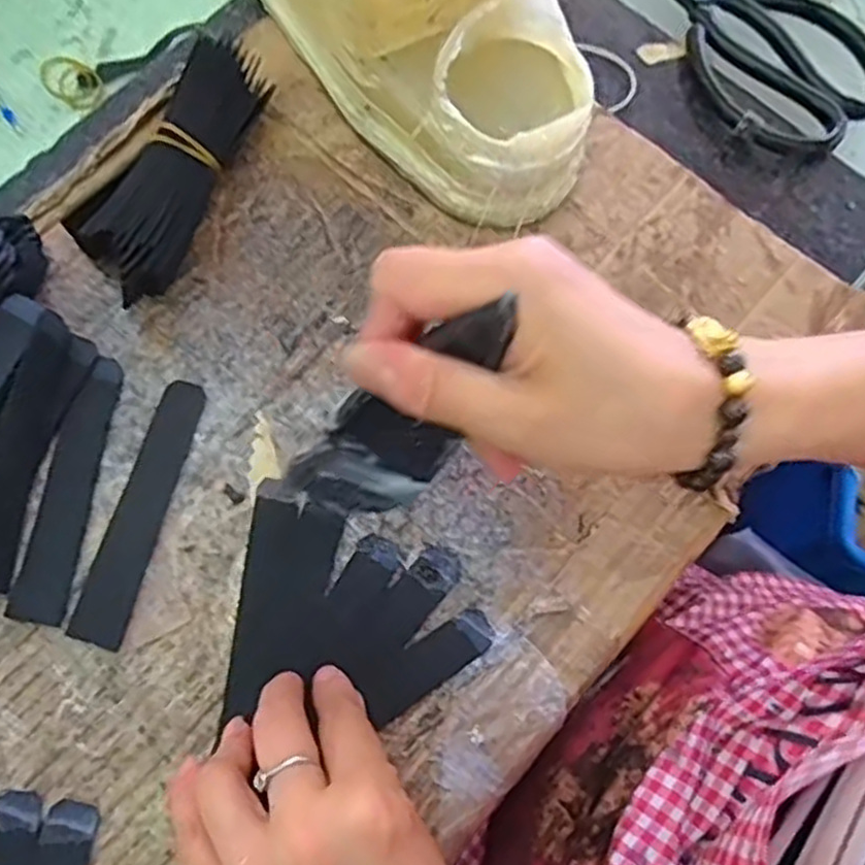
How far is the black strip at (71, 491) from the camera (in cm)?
33.0
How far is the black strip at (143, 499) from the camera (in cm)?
32.9
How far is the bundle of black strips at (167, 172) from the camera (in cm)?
35.8
